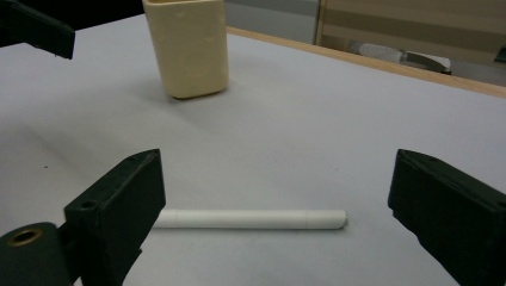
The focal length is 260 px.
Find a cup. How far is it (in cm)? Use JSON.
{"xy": [185, 20], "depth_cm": 26.2}
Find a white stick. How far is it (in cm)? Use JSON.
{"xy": [174, 218], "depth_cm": 18.3}
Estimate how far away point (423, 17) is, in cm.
114.5
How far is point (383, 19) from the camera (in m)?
1.240
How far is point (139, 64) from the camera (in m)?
0.413
